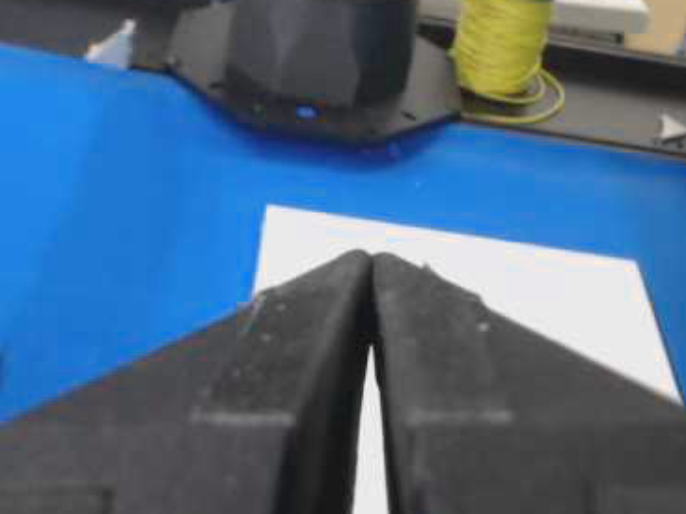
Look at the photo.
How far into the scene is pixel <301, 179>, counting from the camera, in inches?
28.4 in
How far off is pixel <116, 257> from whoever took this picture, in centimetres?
62.7 cm
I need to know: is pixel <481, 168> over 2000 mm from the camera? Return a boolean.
false
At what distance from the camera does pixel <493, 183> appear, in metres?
0.752 m
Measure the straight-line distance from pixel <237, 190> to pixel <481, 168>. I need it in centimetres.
16.4 cm
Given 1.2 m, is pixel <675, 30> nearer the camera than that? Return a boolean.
false
